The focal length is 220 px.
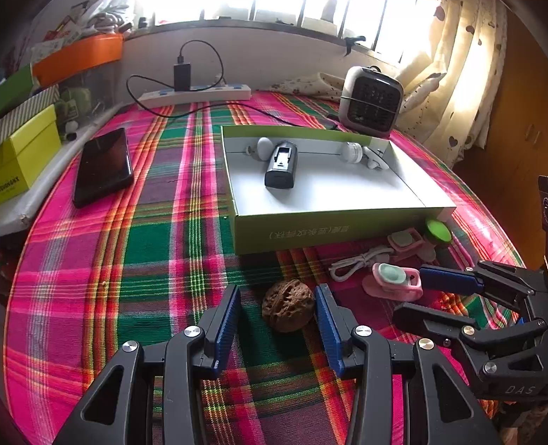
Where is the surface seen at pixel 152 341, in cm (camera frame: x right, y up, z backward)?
(-6.9, -6.6, -9.5)

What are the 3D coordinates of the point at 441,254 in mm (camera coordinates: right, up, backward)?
(174, -30, -175)

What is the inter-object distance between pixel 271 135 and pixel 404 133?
46.9 cm

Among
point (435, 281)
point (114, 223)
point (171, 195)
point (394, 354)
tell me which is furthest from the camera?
point (171, 195)

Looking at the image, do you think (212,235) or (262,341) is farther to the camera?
(212,235)

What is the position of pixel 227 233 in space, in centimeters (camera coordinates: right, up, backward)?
(-3.4, -0.8, -15.7)

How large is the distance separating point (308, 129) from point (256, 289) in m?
0.193

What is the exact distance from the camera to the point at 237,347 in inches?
4.04

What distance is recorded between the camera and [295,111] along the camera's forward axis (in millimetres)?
404

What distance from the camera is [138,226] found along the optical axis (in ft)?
0.490

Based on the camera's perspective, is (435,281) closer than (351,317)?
No

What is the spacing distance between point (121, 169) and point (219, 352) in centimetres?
21.0

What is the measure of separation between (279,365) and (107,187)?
0.693ft

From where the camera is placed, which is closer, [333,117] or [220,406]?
[220,406]

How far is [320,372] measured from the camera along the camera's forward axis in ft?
0.317

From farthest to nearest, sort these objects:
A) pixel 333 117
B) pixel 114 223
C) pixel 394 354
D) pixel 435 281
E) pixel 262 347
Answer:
pixel 333 117, pixel 114 223, pixel 435 281, pixel 262 347, pixel 394 354

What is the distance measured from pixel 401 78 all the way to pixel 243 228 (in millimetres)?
706

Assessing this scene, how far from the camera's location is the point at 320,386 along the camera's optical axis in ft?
0.297

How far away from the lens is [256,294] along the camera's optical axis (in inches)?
5.02

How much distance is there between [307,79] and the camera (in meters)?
0.508

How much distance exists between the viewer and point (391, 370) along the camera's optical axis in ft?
0.167

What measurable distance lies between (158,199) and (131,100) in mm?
527

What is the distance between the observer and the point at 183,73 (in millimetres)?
353
